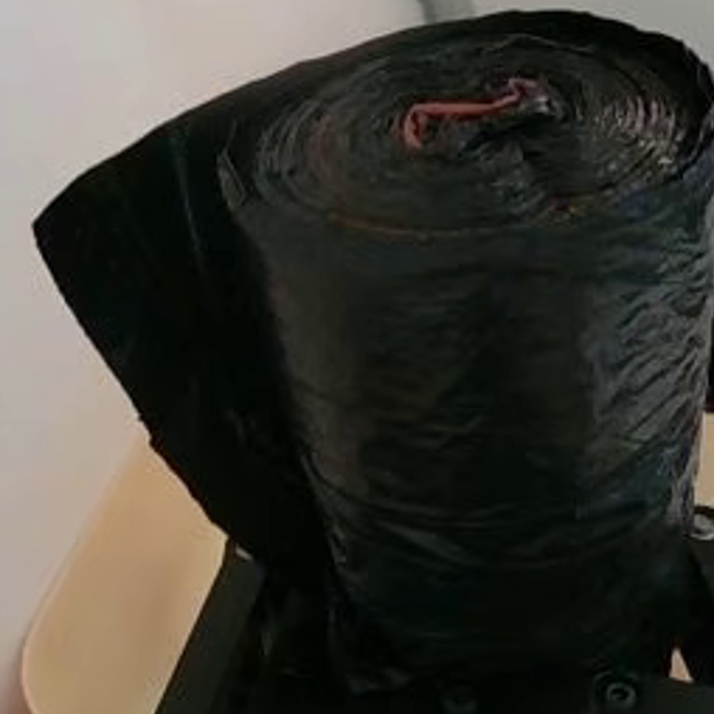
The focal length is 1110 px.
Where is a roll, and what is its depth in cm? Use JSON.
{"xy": [482, 347], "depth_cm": 9.1}
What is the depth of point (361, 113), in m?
0.102
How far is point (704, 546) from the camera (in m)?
0.144
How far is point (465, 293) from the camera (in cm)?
8.7
